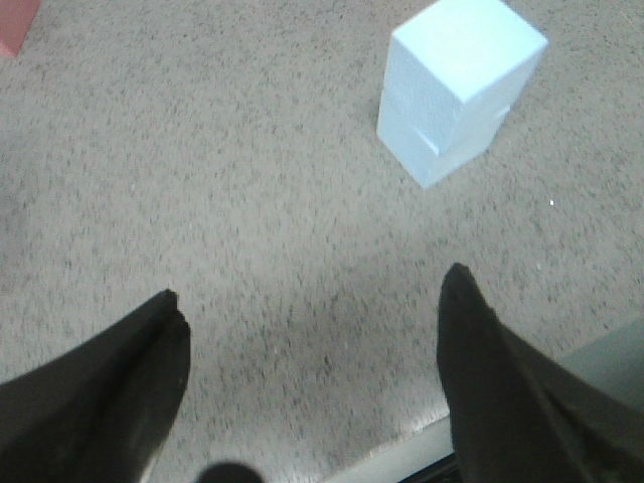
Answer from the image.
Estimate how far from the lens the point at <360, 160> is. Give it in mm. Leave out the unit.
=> 375
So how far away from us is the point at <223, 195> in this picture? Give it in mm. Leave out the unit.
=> 370
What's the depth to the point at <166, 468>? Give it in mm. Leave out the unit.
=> 307
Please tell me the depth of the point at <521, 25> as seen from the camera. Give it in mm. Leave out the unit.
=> 267
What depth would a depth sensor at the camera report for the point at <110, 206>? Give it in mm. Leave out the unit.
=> 372
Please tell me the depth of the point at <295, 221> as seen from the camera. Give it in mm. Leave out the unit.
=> 360
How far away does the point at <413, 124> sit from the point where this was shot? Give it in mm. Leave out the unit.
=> 314
